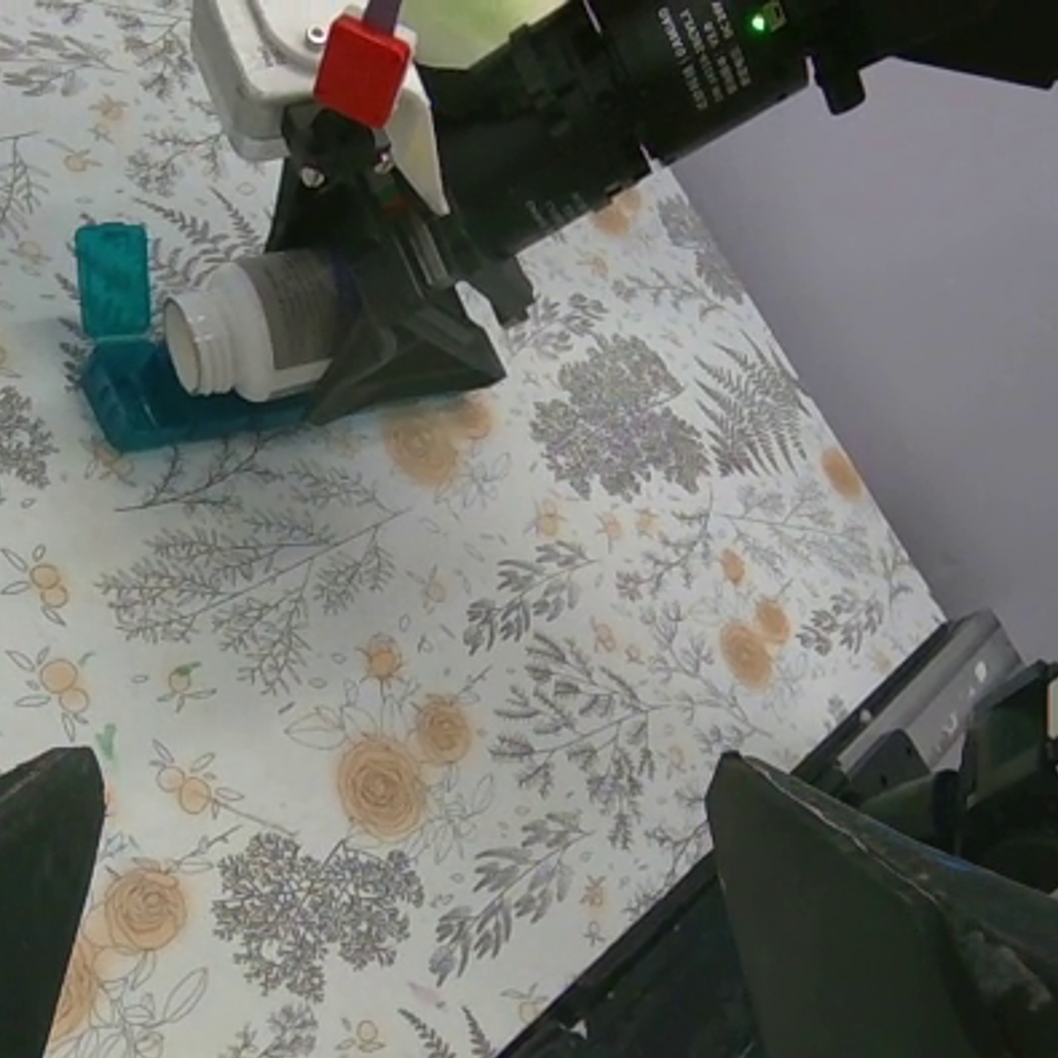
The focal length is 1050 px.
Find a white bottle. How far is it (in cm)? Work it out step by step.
Pixel: (255, 333)
Endpoints: (255, 258), (255, 400)
Apparent size = 400 - 258 = 142 px
Actual size ~ 4.9 cm
Distance = focal length * actual size / apparent size = 1050 * 4.9 / 142 = 36.2 cm
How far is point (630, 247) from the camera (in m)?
0.670
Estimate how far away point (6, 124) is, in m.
0.425
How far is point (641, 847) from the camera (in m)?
0.474
